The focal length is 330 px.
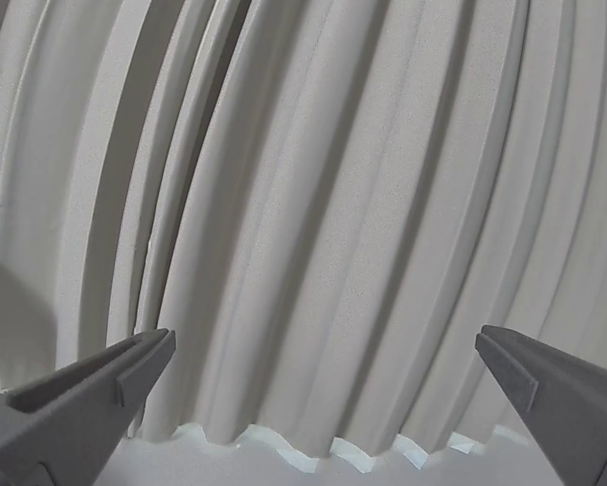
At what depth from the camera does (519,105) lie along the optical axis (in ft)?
2.292

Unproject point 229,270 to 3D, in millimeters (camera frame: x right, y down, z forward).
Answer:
(-169, 66, 759)

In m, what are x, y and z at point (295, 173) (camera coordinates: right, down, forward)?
(-0.016, -0.143, 0.671)

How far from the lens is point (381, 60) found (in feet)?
2.095

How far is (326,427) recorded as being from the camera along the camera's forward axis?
0.866m

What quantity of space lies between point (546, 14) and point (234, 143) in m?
0.915

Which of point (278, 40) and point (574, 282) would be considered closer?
point (278, 40)

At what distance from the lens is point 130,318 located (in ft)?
2.173

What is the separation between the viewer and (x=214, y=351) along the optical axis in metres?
0.814

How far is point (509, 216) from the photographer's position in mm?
772

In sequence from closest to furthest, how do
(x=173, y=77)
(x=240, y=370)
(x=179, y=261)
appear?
(x=173, y=77) < (x=179, y=261) < (x=240, y=370)

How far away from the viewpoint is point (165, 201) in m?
0.605

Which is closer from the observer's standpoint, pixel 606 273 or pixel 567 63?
pixel 567 63

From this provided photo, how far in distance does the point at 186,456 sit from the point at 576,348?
1297 millimetres

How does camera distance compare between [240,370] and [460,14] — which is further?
[240,370]

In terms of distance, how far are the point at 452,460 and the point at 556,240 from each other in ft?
2.557

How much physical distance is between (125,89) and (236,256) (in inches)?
16.68

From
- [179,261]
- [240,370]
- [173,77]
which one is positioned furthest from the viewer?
[240,370]

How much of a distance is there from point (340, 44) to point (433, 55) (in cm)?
21.8

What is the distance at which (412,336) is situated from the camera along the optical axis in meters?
0.820

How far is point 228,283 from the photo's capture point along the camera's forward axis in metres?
0.768

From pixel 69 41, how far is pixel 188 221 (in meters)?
0.466

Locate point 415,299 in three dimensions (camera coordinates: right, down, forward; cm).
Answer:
(27.3, 14.4, 79.3)
